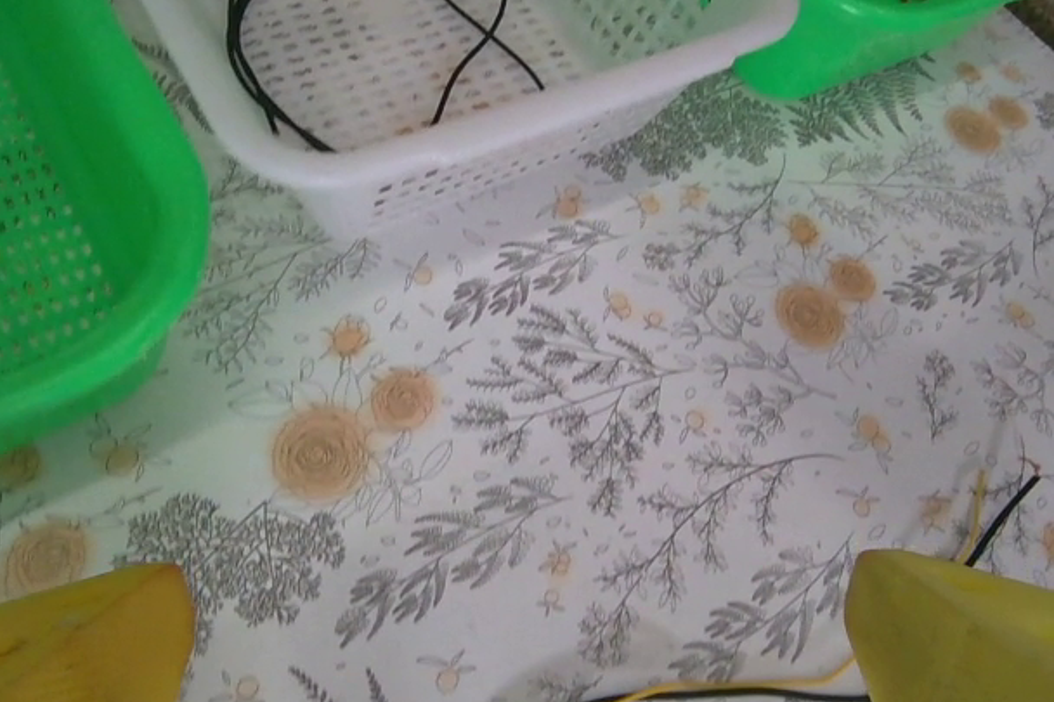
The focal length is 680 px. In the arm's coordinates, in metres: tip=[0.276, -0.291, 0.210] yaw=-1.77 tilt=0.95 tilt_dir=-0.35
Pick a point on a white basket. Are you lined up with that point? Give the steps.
White basket: pixel (624, 14)
Going straight down, the gripper lands at: (420, 658)
Offset right in the image: about 0.094 m
Offset up in the image: about 0.324 m
Image right, in the arm's axes = (cos(yaw), sin(yaw)) = (cos(-1.77), sin(-1.77)) = (-0.198, -0.980)
Image up, in the arm's axes = (-sin(yaw), cos(yaw)) = (0.980, -0.198)
Move = offset right * image right + offset up * image up = 0.094 * (-0.198, -0.980) + 0.324 * (0.980, -0.198) = (0.299, -0.156) m
Target = tip + move = (0.276, -0.291) + (0.299, -0.156) = (0.575, -0.447) m
Length of the move = sqrt(0.299^2 + (-0.156)^2) = 0.337 m
Lined up (within 0.02 m)? 0.337 >= 0.02, so no
